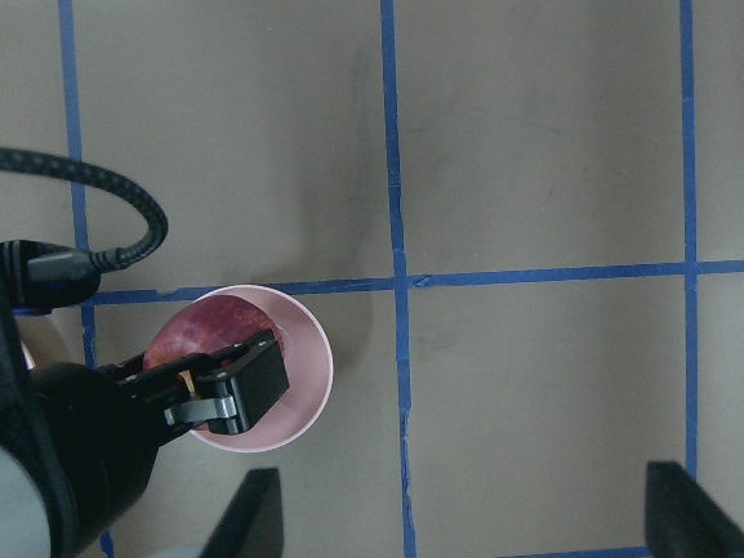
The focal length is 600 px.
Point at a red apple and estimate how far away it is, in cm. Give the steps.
Position in the image: (215, 322)
Edge pixels: (157, 335), (270, 318)
Span in the image = √((270 - 157)² + (335 - 318)²) = 114 px
Actual span ≈ 7.0 cm
Depth = focal length · actual span / span in the image = 600 · 7.0 / 114 = 36.8 cm
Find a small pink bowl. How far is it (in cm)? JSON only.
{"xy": [307, 355], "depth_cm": 46.0}
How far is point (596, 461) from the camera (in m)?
0.495
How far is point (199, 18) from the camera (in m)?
0.455
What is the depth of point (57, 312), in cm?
46.5
